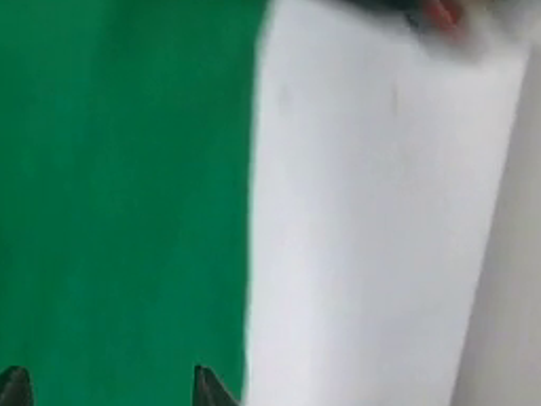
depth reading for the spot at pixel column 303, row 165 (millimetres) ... 405
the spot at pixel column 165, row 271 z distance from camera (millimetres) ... 296
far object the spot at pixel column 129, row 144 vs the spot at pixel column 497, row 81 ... spot at pixel column 497, row 81
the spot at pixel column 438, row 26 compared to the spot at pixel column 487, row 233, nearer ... spot at pixel column 438, row 26
